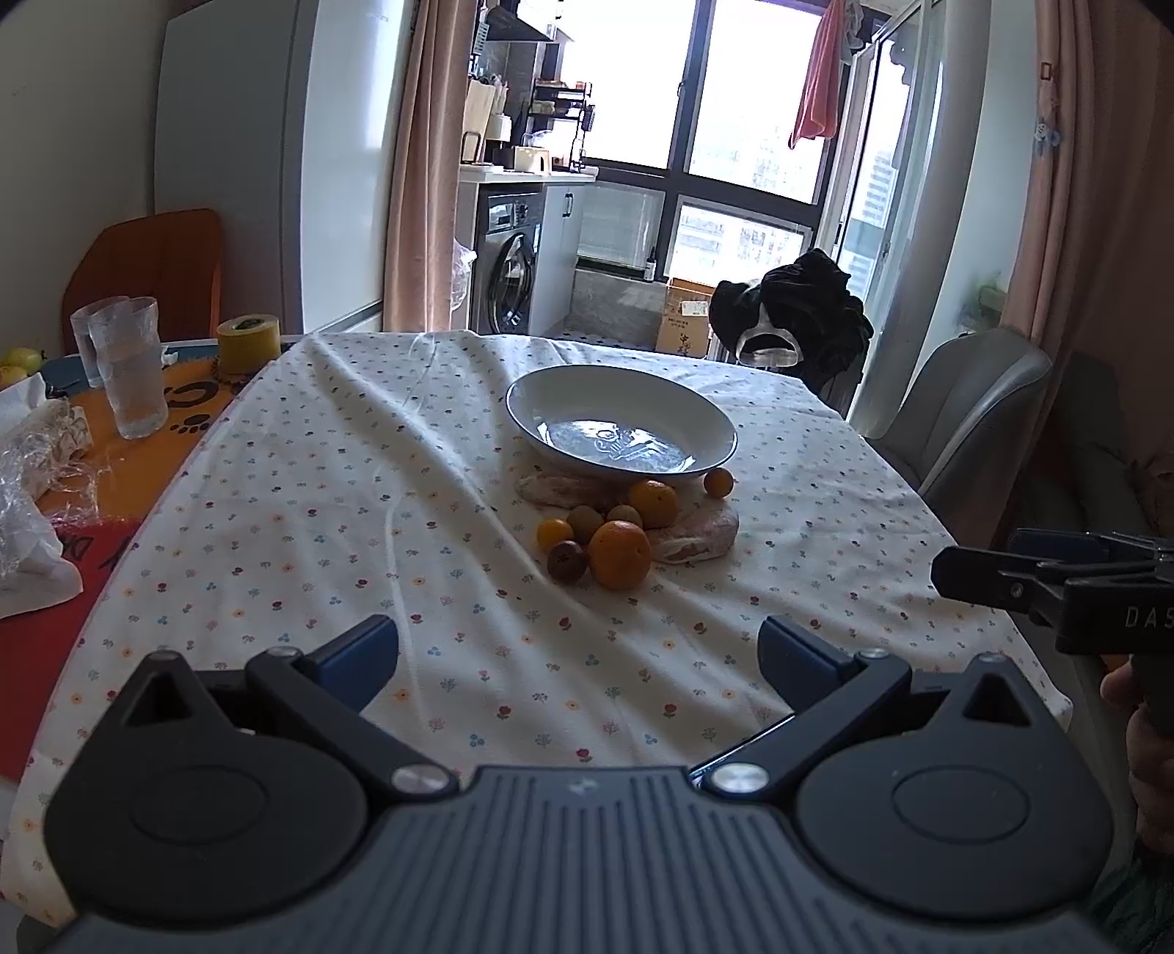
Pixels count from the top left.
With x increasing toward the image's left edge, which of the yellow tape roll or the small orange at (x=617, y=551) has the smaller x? the small orange
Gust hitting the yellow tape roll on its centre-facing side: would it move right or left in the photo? left
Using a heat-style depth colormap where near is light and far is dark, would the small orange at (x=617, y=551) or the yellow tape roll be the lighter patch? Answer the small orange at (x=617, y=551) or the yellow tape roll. the small orange
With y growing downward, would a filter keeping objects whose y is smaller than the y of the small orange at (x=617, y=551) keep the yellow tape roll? yes
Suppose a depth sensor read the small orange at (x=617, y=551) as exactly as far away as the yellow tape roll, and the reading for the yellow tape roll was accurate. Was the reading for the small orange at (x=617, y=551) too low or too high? too high
